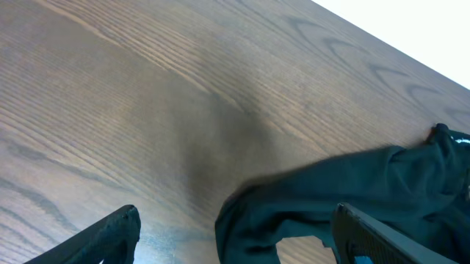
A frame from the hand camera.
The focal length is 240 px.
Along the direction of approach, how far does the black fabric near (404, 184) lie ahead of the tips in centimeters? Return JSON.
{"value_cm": 23.5}
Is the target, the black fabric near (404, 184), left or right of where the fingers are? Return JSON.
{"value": "right"}
